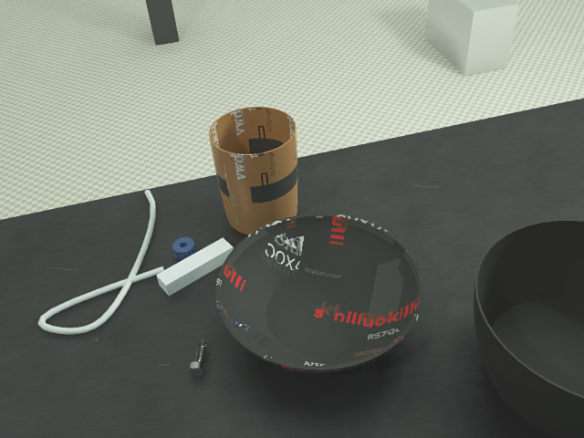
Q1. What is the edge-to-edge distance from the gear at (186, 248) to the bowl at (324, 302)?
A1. 6.5 centimeters

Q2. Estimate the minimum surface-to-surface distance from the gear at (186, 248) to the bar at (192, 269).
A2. 0.9 centimeters

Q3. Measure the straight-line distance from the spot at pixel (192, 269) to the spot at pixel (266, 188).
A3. 9.6 centimeters

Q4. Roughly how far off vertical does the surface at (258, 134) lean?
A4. 2°

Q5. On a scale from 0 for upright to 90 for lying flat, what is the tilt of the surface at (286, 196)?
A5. 3°

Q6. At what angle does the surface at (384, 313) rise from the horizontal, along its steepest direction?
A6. 35°

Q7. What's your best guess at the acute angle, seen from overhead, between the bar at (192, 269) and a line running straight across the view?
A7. 39°

